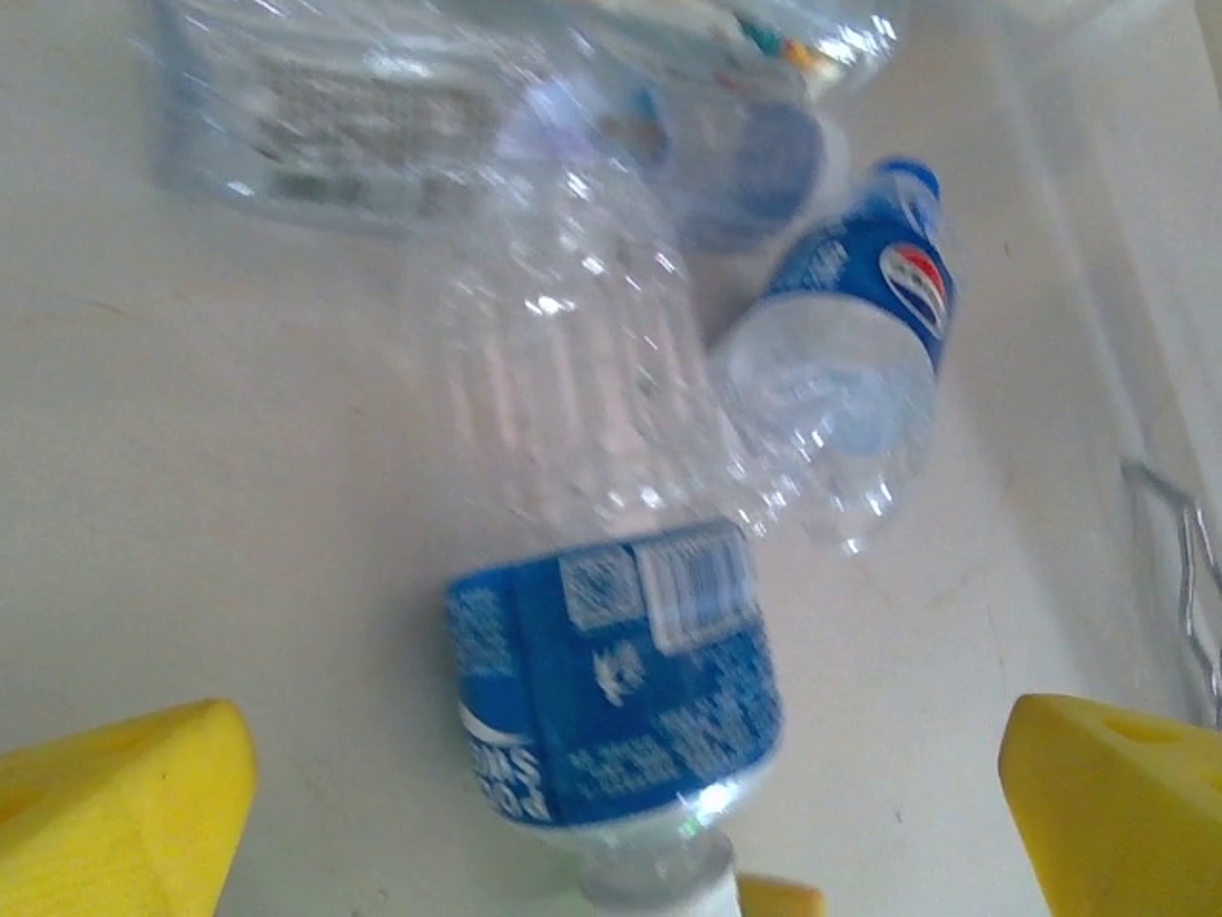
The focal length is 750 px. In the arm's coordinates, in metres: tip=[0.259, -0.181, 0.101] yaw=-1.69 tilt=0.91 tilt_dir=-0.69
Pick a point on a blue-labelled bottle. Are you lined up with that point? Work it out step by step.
Blue-labelled bottle: at (611, 669)
Going straight down, the gripper lands at: (462, 719)
Offset right in the picture ~ 0.016 m
Offset up in the picture ~ 0.008 m
Picture right, in the arm's axes = (cos(yaw), sin(yaw)) = (cos(-1.69), sin(-1.69)) = (-0.119, -0.993)
Picture up, in the arm's axes = (-sin(yaw), cos(yaw)) = (0.993, -0.119)
Move = offset right * picture right + offset up * picture up = 0.016 * (-0.119, -0.993) + 0.008 * (0.993, -0.119) = (0.006, -0.017) m
Goal = tip + move = (0.259, -0.181) + (0.006, -0.017) = (0.265, -0.198) m
Distance to move = sqrt(0.006**2 + (-0.017)**2) = 0.018 m
Lined up (within 0.02 m)? 0.018 < 0.02, so yes
